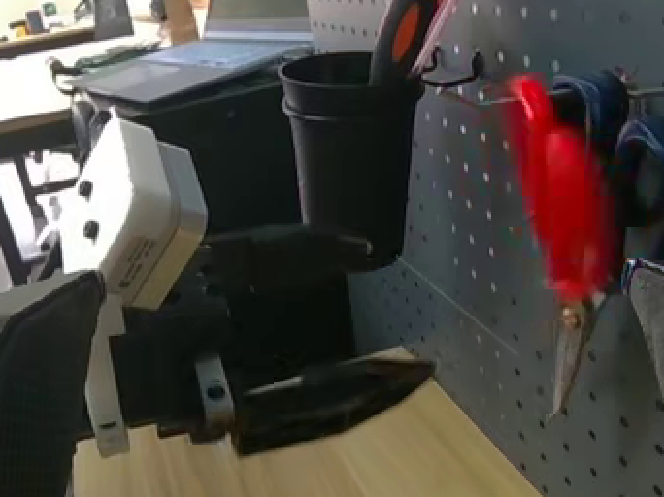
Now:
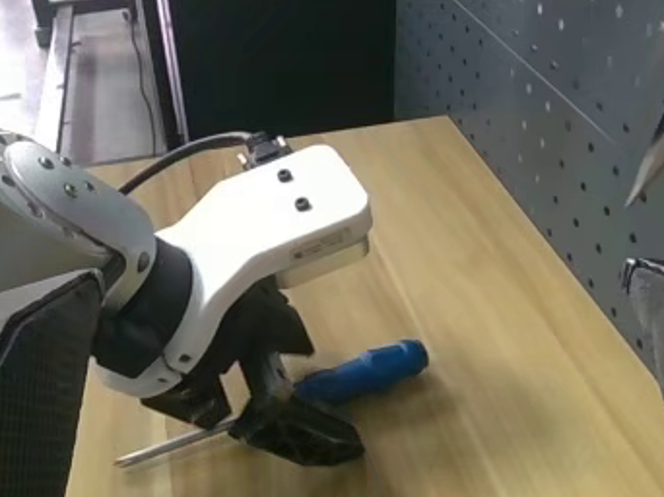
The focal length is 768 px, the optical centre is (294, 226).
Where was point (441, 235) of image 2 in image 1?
[410, 461]
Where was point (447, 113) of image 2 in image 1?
[401, 344]
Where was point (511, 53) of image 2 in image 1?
[442, 294]
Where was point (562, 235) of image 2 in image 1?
[513, 448]
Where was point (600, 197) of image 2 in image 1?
[534, 412]
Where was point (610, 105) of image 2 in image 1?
[523, 338]
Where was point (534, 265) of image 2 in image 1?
[495, 477]
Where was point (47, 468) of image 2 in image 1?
on the gripper
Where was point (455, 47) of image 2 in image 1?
[397, 287]
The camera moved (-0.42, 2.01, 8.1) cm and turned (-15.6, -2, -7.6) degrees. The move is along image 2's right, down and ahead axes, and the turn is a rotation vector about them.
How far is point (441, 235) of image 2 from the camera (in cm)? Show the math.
In image 1: (410, 461)
Lens distortion: small
Corrected for the turn = (410, 461) rotated by (15.6, 2, 7.6) degrees = (414, 260)
Disparity in x = 414 − 441 = -27 px
Pixels from centre = 414 − 294 = 120 px
Depth = (focal length × move right − pixels from centre × move ahead) ÷ disparity = (768 × (-0.42) − 120 × 8.1) ÷ (-27) = (-322.56 − 972) ÷ (-27) = -1294.56 ÷ (-27) = 47.9 cm
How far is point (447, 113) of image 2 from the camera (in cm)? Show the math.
In image 1: (401, 344)
Lens distortion: small
Corrected for the turn = (401, 344) rotated by (15.6, 2, 7.6) degrees = (425, 149)
Disparity in y = 149 − 113 = 36 px
Pixels from centre = 149 − 226 = -77 px
Depth = (focal length × move down − pixels from centre × move ahead) ÷ disparity = (768 × 2.01 − (-77) × 8.1) ÷ 36 = (1543.68 − (-623.7)) ÷ 36 = 2167.38 ÷ 36 = 60.2 cm
